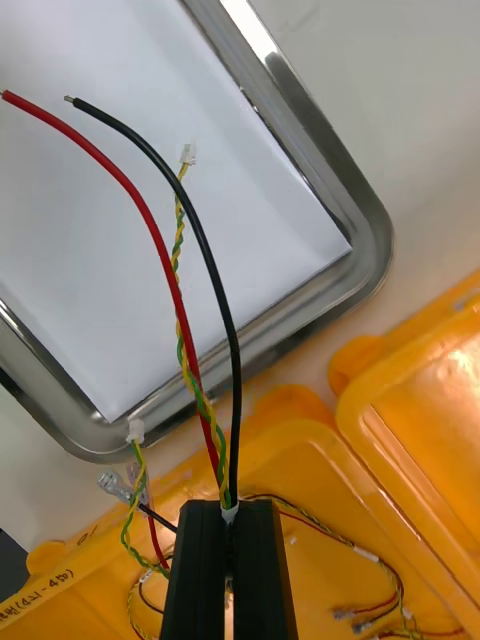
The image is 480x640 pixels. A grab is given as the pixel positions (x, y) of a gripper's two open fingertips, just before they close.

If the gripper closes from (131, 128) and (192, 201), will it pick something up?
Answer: No

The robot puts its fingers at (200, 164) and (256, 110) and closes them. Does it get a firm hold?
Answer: No

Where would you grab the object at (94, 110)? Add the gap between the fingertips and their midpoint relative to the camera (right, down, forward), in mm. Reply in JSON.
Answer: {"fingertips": [[140, 188], [217, 184]], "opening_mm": 44, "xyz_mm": [-30, -75, 221]}

